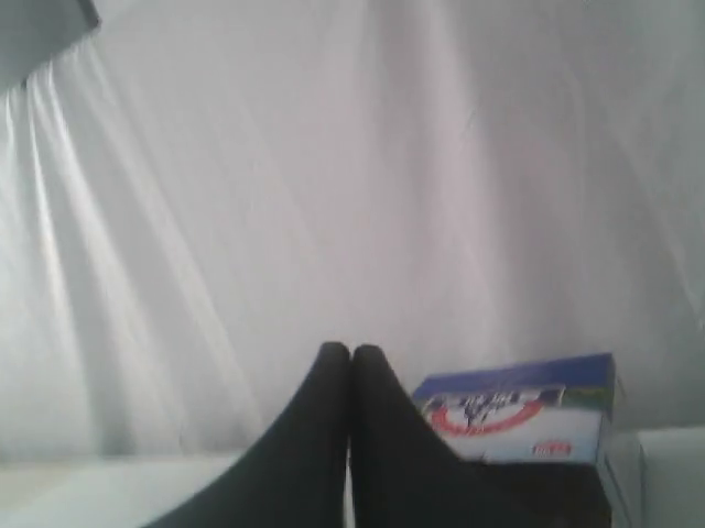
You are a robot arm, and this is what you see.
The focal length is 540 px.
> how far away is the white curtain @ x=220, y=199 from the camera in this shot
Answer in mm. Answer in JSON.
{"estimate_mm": 769}
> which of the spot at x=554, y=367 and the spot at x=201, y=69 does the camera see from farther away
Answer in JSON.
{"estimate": "spot at x=201, y=69"}
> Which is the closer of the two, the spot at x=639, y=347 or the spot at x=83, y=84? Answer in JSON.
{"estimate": "spot at x=639, y=347"}
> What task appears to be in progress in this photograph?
The specific task is unclear, as the gripper is not visibly holding anything, although a box is nearby.
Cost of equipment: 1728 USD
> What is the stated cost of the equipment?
The stated cost of the equipment is 1728 USD.
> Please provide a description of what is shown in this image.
The image shows dark gripper fingers in the foreground, a blue and white box with a red design resting on a dark object at the right, and a pale draped cloth in the background.
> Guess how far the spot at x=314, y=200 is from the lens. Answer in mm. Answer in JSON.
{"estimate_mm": 712}
